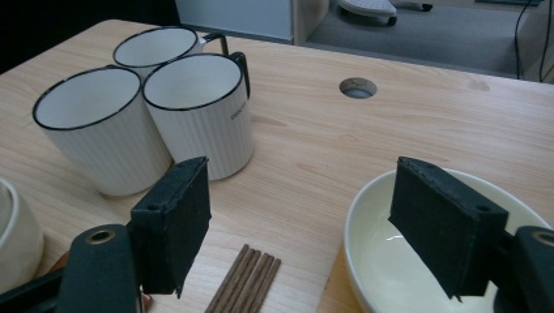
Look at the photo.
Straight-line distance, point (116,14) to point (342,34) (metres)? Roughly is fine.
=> 1.2
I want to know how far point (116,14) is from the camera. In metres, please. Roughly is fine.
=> 1.4
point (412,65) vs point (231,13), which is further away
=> point (231,13)
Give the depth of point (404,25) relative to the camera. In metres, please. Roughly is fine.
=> 1.7
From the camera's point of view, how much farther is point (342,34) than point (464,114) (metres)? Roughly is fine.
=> 1.4
